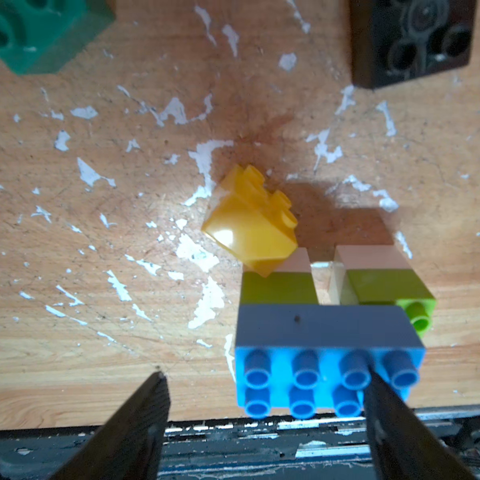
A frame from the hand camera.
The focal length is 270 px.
How long is the long blue studded plastic brick at (306, 349) in reality?

0.063 meters

Give the depth of the long blue studded plastic brick at (306, 349) relative to the camera.

0.089 meters

